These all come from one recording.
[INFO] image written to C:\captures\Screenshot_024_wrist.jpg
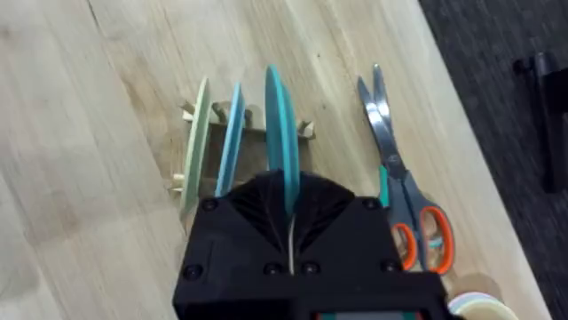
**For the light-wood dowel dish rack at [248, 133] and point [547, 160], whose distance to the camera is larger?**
point [547, 160]

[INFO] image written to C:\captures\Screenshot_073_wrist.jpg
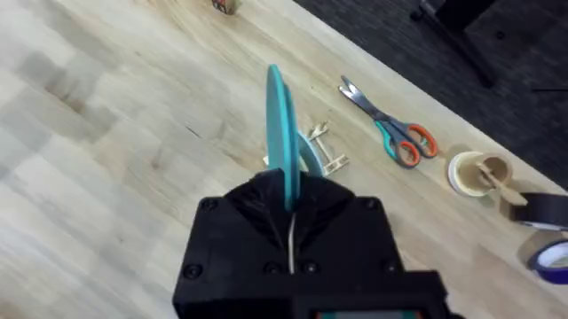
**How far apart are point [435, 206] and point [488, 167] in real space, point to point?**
approx. 108 mm

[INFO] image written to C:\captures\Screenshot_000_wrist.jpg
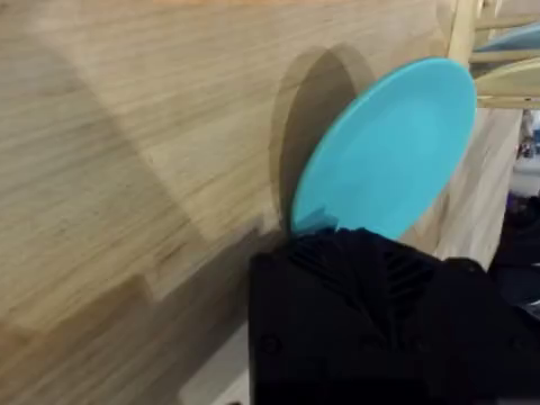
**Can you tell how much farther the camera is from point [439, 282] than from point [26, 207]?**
approx. 64 mm

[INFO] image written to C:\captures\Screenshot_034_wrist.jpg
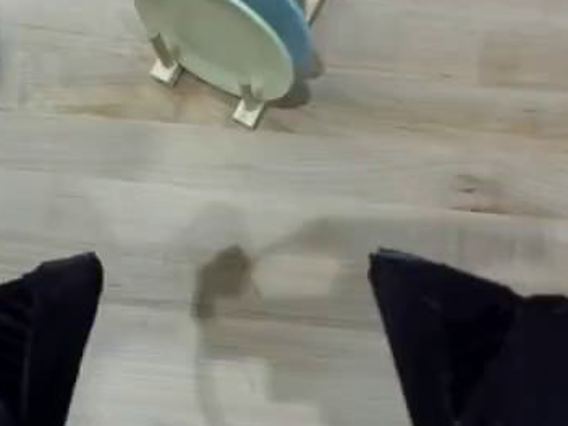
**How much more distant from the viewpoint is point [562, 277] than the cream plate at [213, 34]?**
approx. 67 mm

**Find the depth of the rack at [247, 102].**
approx. 413 mm

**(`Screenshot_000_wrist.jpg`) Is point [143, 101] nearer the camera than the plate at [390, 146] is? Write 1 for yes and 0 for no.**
1

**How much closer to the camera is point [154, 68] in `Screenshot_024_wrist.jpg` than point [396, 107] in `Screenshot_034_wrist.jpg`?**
117 mm

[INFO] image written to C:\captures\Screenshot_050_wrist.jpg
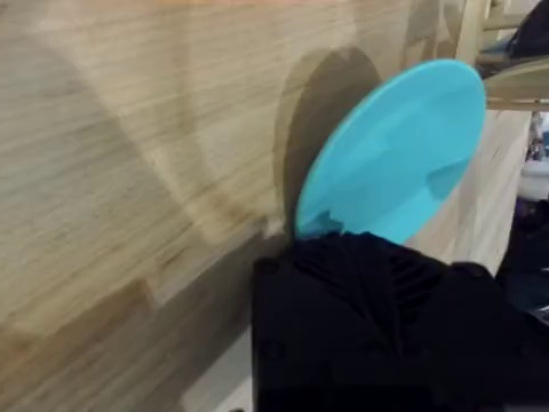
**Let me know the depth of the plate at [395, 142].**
approx. 196 mm

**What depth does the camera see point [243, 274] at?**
approx. 166 mm

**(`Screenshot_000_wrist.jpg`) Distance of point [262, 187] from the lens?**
approx. 168 mm

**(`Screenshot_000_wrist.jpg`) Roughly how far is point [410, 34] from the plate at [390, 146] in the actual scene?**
approx. 117 mm

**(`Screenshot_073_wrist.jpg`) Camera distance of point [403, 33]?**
approx. 1595 mm

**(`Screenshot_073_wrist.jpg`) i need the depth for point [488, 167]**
approx. 540 mm

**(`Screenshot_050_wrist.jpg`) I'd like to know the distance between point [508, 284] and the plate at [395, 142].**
approx. 1703 mm

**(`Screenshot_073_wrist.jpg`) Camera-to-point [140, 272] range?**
approx. 524 mm

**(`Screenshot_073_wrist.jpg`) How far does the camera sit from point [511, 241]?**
approx. 582 mm

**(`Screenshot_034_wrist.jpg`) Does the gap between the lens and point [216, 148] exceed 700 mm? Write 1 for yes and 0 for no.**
0

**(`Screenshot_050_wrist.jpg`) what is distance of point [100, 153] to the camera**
approx. 104 mm

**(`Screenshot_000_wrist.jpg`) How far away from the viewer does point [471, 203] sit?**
approx. 587 mm

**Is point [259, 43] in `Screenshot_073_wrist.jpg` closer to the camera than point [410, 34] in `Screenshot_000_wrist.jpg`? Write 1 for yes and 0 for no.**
0

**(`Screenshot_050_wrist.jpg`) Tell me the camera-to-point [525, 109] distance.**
approx. 393 mm

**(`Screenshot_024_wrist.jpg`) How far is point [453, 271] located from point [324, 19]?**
approx. 297 mm

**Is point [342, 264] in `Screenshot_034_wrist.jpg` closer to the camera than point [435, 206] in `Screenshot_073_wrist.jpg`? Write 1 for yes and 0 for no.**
1

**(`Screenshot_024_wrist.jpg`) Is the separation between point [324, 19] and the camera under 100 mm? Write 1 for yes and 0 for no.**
0

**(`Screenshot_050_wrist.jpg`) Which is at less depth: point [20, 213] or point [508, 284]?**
point [20, 213]

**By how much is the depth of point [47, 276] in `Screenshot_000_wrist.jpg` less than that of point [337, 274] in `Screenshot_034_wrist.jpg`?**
329 mm

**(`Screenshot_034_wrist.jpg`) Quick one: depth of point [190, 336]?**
approx. 420 mm

